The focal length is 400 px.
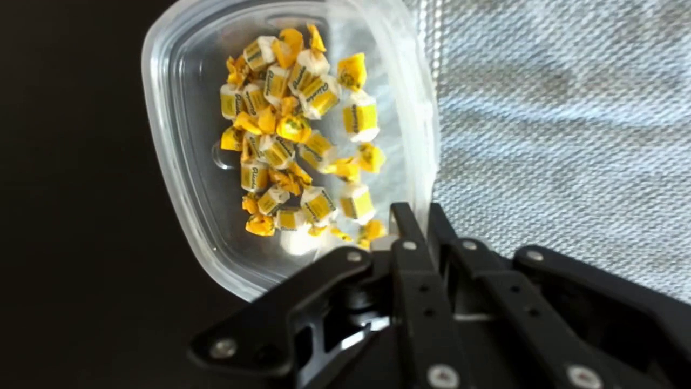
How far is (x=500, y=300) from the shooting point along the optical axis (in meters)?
0.094

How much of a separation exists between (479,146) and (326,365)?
0.605ft

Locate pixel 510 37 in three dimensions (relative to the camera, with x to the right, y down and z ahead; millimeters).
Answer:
(94, -91, 228)

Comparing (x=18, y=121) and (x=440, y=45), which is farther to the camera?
(x=18, y=121)

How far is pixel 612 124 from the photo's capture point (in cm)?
23.7

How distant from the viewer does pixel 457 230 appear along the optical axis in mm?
272

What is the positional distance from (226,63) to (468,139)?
0.157 meters

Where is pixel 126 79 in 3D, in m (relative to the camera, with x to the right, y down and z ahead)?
(-0.149, -0.079, 0.268)

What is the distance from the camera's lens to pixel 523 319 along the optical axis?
8.7 cm

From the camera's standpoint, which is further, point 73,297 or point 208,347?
point 73,297

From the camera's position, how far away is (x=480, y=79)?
0.774 feet

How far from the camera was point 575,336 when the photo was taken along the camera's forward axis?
78 millimetres

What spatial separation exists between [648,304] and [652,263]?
0.212 meters

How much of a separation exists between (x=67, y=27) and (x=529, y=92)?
301 mm

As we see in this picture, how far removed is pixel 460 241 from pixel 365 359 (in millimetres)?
62

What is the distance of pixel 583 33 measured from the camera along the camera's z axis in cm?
22.3

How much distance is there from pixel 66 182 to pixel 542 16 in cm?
34.4

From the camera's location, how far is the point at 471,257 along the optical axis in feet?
0.398

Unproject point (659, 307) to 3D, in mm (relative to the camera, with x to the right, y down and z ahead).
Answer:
(76, 27, 97)

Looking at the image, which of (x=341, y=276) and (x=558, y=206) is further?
(x=558, y=206)

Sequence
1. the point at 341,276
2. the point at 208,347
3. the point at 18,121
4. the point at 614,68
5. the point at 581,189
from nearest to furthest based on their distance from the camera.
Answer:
the point at 208,347 → the point at 341,276 → the point at 614,68 → the point at 581,189 → the point at 18,121

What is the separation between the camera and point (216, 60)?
0.793 feet

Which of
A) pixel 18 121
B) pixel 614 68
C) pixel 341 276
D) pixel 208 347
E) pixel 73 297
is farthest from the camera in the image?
pixel 73 297
